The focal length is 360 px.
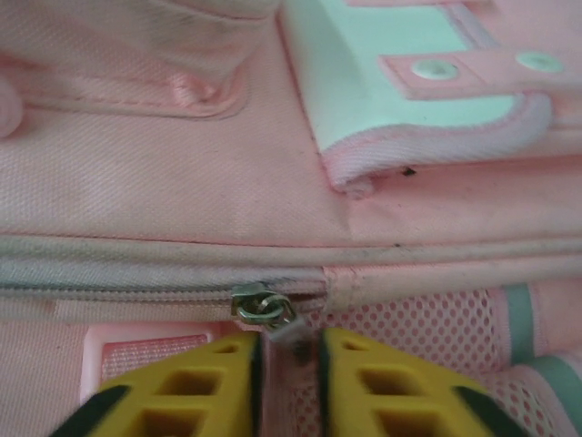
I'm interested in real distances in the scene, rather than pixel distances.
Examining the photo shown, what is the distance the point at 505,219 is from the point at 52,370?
0.417ft

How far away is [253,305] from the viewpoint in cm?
8.5

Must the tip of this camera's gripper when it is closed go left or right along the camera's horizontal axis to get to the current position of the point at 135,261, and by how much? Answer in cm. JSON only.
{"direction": "left", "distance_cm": 3.6}

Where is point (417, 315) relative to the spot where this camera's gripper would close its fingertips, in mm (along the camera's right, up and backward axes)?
(36, 6, -7)

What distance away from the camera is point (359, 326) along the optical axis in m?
0.098

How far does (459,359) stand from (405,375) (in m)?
0.045

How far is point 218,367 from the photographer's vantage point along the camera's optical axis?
71mm

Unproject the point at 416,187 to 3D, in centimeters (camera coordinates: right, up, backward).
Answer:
(3.7, 0.8, -10.3)

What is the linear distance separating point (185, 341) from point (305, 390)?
0.105ft

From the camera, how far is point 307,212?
0.095 m

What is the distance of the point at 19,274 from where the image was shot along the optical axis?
0.242 ft

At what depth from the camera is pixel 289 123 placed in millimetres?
107

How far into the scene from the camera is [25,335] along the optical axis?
0.290 feet

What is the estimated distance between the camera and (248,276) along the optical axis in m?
0.087

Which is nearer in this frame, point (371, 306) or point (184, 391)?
point (184, 391)

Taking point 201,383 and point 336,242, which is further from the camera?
point 336,242

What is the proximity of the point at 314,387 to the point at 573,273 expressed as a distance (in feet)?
0.271

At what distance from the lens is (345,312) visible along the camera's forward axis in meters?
0.097

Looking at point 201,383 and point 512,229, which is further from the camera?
point 512,229

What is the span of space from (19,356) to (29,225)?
0.039 metres

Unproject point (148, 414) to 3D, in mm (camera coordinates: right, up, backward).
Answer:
(-23, -32, -57)

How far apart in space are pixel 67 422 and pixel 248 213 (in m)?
0.054

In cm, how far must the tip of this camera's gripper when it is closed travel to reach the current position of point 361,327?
2.0

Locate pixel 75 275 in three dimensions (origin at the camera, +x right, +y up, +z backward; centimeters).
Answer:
(-4.6, -1.3, -7.7)
